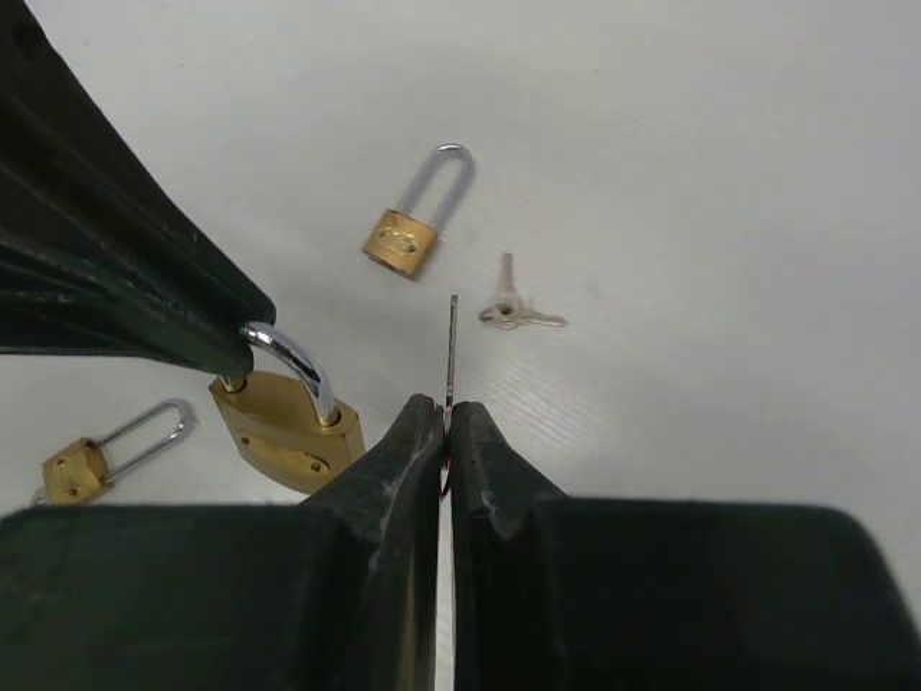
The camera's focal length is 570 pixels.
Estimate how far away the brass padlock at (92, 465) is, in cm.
30.0
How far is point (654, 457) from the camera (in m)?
0.246
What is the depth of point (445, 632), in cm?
24.4
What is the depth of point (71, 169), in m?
0.115
